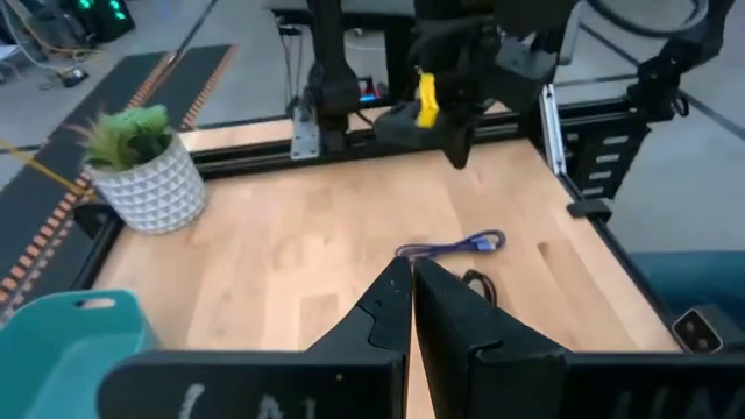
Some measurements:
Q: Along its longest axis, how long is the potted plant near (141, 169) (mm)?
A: Maybe 183 millimeters.
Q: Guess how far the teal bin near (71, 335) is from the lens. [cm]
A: Somewhere near 44.5 centimeters.
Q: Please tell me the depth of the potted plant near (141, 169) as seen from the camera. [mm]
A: Approximately 514 millimeters.
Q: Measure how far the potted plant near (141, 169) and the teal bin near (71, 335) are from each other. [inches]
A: Estimated: 8.7 inches.
